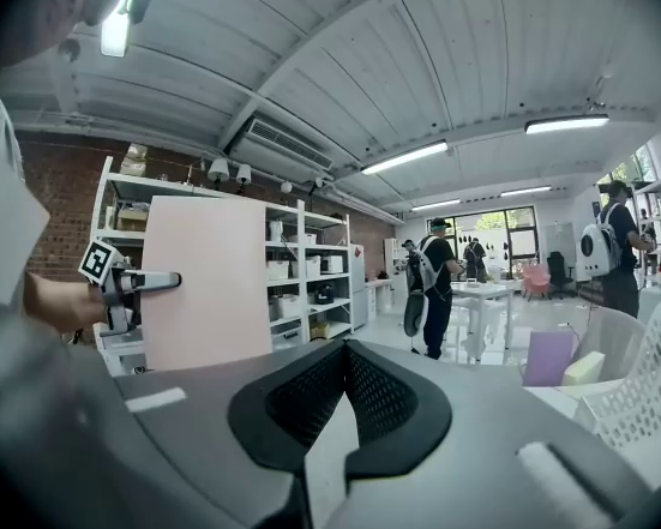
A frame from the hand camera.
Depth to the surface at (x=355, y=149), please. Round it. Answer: about 249 centimetres
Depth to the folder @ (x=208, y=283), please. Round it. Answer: about 30 centimetres
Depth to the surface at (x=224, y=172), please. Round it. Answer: about 156 centimetres
